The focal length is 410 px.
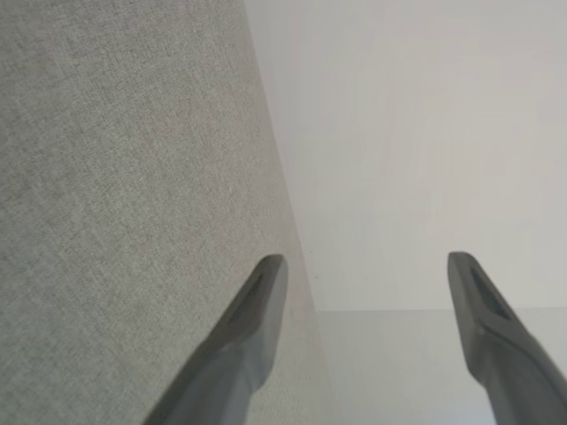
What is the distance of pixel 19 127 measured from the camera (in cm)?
15.0

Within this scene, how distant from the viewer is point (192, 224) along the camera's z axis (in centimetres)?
23.7

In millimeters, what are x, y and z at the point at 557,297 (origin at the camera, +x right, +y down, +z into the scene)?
(318, 102, 422)

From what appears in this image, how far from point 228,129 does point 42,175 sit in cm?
14.0

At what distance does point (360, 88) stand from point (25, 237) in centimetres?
31.0

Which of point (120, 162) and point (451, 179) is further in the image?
point (451, 179)

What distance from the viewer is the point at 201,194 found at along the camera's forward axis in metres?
0.246

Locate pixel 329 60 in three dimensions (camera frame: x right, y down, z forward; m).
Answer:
(0.043, -0.143, 0.374)

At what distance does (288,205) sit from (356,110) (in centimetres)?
11.9

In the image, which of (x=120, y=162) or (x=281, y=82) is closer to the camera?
(x=120, y=162)

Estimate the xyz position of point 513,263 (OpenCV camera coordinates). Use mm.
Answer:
(256, 59, 416)

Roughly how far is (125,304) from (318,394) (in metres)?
0.360

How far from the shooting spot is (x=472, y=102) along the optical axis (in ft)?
1.132

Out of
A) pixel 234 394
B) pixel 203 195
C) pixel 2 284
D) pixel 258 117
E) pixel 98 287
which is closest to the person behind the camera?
pixel 234 394

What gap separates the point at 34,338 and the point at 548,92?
0.390 meters

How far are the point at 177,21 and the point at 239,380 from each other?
0.703ft

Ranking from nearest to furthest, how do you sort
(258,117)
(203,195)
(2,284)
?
(2,284)
(203,195)
(258,117)

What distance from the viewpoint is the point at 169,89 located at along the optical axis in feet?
0.731

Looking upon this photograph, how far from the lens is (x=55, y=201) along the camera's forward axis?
163 mm

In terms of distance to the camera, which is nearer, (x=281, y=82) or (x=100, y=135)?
(x=100, y=135)

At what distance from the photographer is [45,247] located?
160 mm

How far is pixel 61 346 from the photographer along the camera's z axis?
0.164 metres

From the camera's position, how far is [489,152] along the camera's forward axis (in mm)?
364
